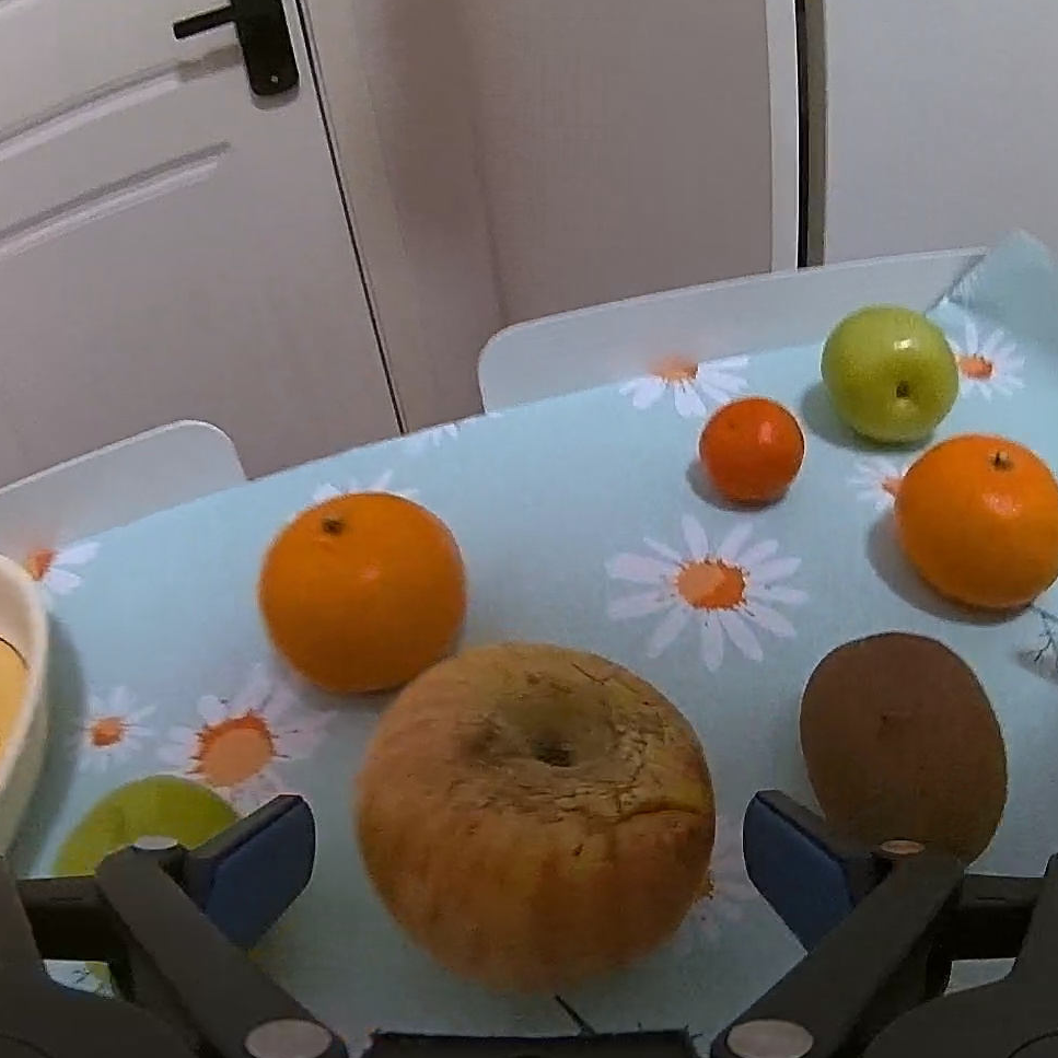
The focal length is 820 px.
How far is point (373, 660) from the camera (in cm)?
22.0
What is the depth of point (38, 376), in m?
1.040
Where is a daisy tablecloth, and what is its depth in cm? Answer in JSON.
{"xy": [541, 509], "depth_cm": 29.0}
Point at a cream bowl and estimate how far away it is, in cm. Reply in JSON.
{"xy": [26, 630], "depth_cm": 24.4}
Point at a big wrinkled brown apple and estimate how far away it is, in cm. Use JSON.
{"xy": [534, 803], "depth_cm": 13.3}
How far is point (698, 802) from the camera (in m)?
0.137
